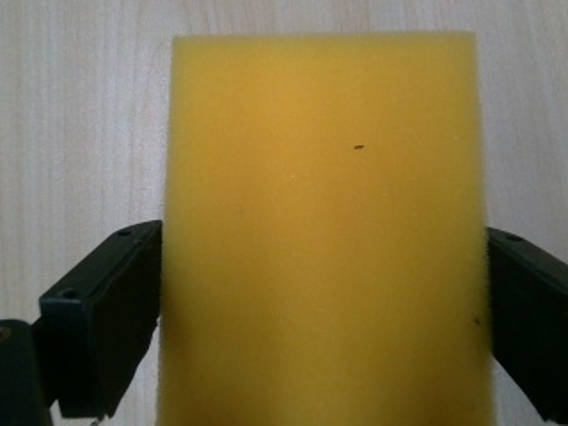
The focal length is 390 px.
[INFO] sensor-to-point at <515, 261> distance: 3.0 inches
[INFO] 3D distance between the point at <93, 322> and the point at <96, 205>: 2.7 inches
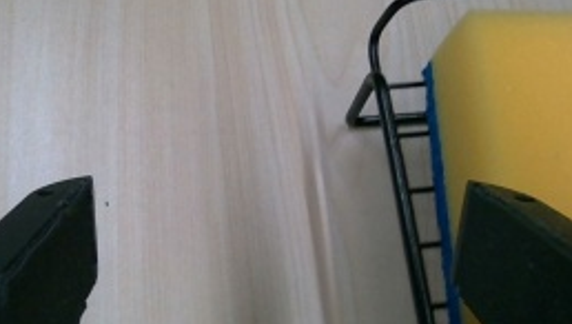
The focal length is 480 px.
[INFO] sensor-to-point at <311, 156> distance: 7.5 inches
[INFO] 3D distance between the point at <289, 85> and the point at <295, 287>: 3.1 inches
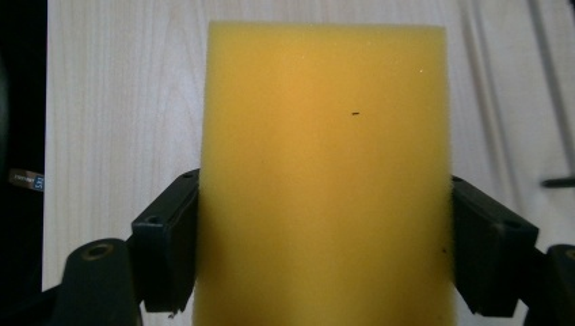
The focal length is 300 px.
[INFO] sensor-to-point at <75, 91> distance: 6.1 inches
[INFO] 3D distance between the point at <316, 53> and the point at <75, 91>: 5.7 inches
